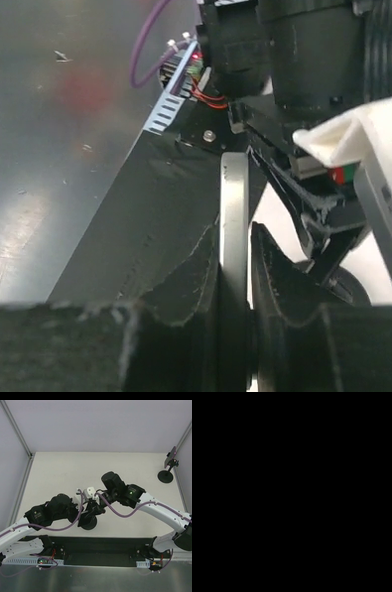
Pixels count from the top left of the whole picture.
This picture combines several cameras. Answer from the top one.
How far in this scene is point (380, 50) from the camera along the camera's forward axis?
12.3 centimetres

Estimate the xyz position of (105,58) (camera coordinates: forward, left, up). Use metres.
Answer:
(0.519, 0.117, 0.179)

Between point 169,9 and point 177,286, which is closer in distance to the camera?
point 177,286

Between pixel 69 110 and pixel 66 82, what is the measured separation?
4.3 cm

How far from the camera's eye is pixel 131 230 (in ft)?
1.433

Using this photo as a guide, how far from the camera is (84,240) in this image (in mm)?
439

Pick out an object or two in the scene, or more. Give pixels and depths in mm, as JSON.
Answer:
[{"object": "phone", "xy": [234, 204], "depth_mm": 116}]

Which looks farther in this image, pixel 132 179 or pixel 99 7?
pixel 99 7

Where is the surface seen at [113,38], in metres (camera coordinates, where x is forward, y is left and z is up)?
(0.529, 0.109, 0.211)

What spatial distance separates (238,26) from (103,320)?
14.07 inches

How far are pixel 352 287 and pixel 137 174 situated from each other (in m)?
0.266

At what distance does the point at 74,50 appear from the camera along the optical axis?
52.9cm

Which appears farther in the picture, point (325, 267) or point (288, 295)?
point (325, 267)

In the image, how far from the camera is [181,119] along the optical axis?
1.555 ft

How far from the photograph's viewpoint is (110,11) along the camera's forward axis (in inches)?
21.45

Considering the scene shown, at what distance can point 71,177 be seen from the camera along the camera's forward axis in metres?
0.467

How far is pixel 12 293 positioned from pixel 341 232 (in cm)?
36.0

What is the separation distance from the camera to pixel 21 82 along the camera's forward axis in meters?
0.521
